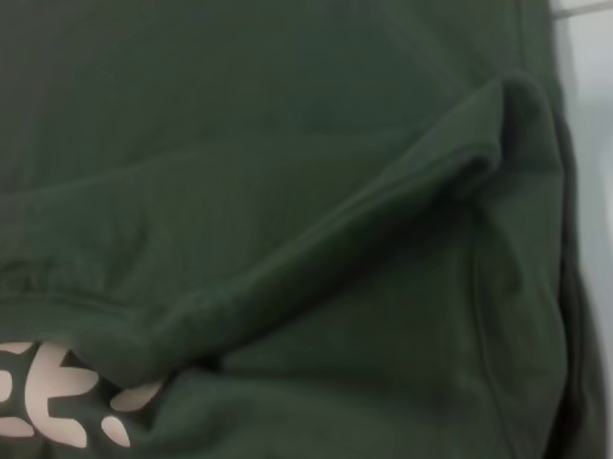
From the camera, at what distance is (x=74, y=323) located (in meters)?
0.348

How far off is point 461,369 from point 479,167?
0.067 metres

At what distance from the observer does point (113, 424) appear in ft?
1.013

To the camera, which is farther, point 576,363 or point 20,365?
point 20,365

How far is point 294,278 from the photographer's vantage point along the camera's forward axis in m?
0.283

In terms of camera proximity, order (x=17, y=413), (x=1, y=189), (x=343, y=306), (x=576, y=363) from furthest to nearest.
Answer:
(x=1, y=189)
(x=17, y=413)
(x=343, y=306)
(x=576, y=363)

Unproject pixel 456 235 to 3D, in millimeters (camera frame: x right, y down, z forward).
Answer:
(53, 2, 283)

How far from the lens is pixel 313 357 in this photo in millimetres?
286

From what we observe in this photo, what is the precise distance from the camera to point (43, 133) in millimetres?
435

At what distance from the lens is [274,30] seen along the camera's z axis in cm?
39.5

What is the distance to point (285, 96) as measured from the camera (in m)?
0.368

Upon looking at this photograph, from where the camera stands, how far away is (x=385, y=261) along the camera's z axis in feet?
0.947

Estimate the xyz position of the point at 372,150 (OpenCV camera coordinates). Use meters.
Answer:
(0.027, -0.033, 0.327)

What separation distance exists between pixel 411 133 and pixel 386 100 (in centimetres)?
2.4

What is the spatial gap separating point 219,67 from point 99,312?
0.137m

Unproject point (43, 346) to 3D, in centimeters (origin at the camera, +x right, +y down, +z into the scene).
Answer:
(-11.2, 5.0, 34.1)

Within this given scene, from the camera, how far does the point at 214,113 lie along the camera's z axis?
382 mm

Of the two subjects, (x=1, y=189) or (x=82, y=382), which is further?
(x=1, y=189)

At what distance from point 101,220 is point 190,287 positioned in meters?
0.073

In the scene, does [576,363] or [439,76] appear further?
[439,76]

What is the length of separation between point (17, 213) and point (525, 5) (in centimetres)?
26.3

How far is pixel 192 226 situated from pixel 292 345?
3.33 inches

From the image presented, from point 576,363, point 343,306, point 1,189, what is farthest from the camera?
point 1,189
